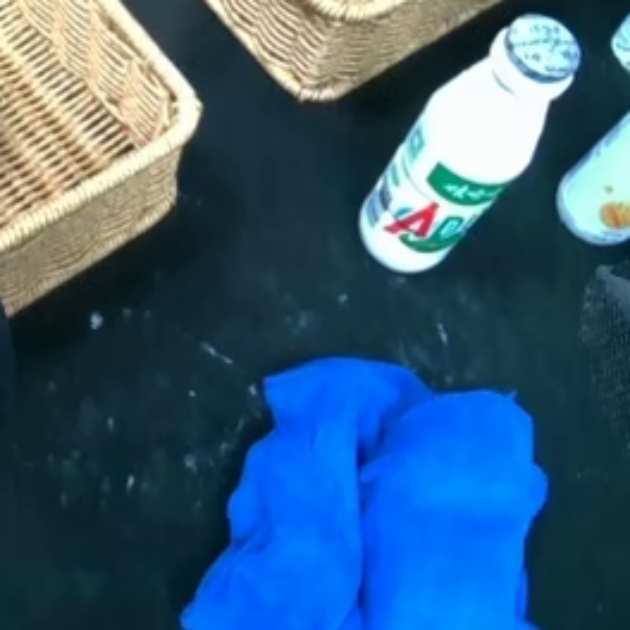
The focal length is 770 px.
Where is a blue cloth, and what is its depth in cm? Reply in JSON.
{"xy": [356, 609], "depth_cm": 30.2}
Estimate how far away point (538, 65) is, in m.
0.293
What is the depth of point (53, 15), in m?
0.390
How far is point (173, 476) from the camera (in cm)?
34.5
